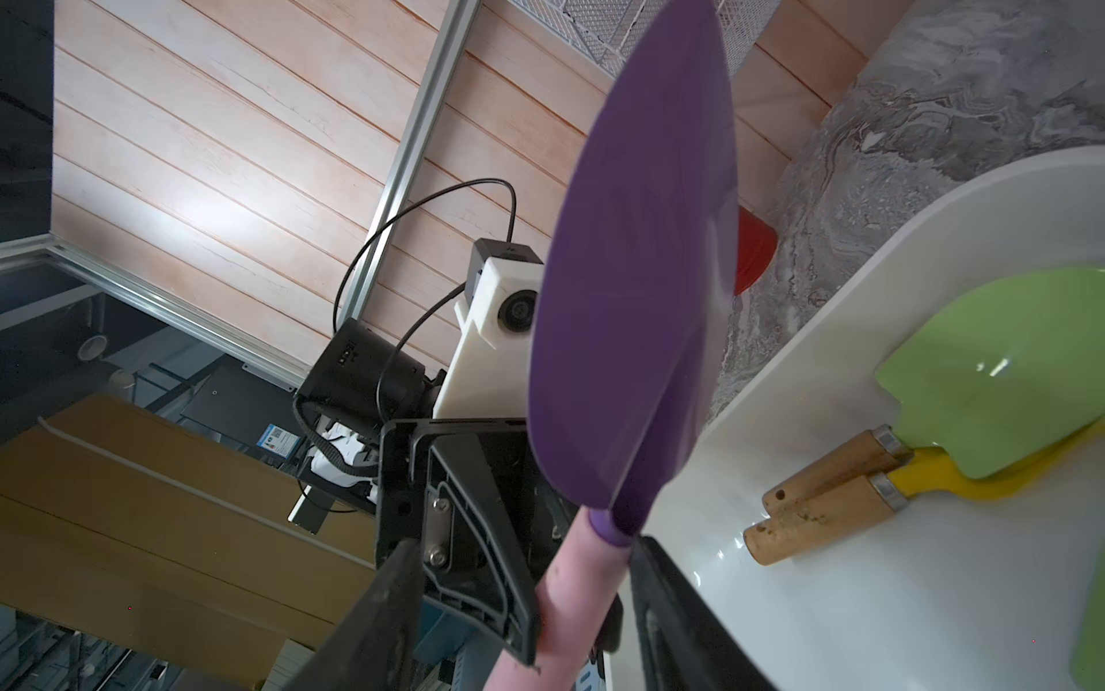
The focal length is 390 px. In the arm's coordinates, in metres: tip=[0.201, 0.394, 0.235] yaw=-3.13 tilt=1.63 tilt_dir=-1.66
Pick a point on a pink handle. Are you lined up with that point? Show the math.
Pink handle: pixel (577, 588)
Going straight down, the gripper lands at: (578, 583)
Gap right in the image: about -0.002 m
Gap up in the image: about 0.001 m
Image right, in the arm's axes = (cos(yaw), sin(yaw)) = (cos(-3.13), sin(-3.13)) = (-1.000, -0.012)
Image up, in the arm's axes = (-sin(yaw), cos(yaw)) = (0.012, -1.000)
Move = gap right * image right + gap up * image up = -0.002 * (-1.000, -0.012) + 0.001 * (0.012, -1.000) = (0.002, -0.001) m
Goal = tip + move = (0.201, 0.394) + (0.002, -0.001) = (0.203, 0.393) m
Distance to move = sqrt(0.002^2 + (-0.001)^2) = 0.002 m
Lined up (within 0.02 m)? 0.002 < 0.02, so yes
